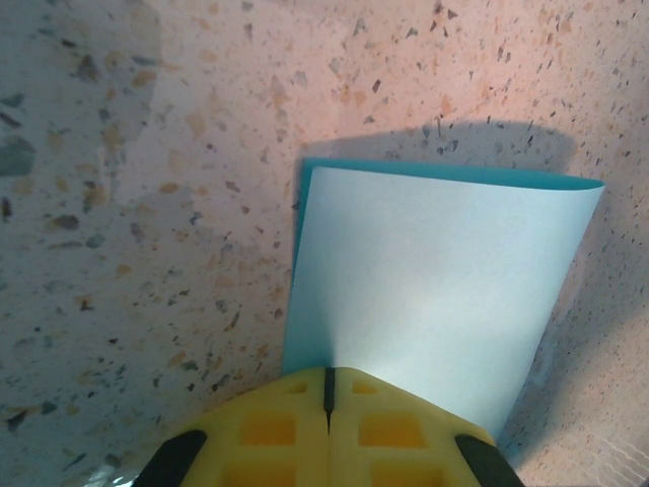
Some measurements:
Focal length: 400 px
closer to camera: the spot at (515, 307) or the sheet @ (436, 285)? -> the sheet @ (436, 285)
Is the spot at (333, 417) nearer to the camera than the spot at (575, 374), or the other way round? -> the spot at (333, 417)
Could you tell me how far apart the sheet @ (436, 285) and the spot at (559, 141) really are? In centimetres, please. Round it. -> 6 cm
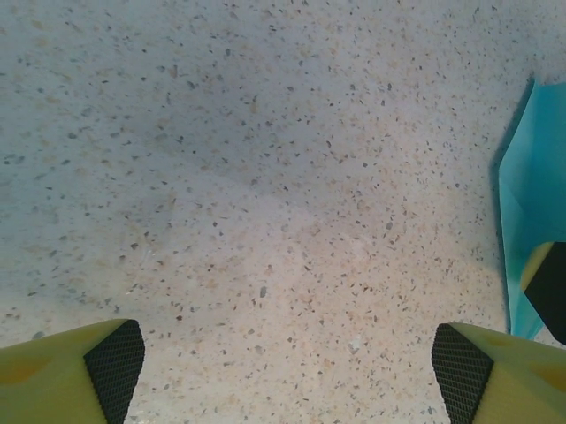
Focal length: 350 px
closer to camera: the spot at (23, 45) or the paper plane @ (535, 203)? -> the spot at (23, 45)
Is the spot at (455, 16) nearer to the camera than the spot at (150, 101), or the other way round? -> the spot at (150, 101)
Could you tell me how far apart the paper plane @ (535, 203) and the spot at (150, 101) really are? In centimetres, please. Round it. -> 27 cm
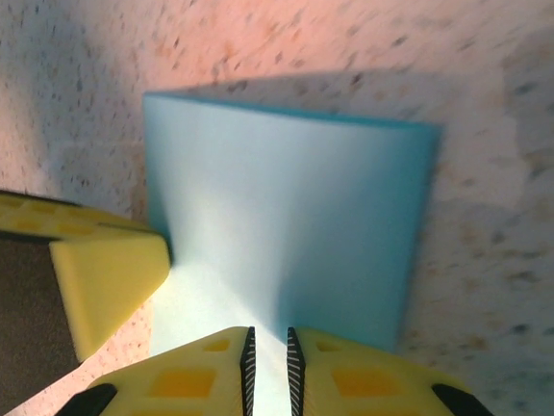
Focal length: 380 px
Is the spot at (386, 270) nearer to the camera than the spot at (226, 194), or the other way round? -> the spot at (386, 270)
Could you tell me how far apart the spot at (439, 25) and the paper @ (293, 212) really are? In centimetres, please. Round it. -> 5 cm
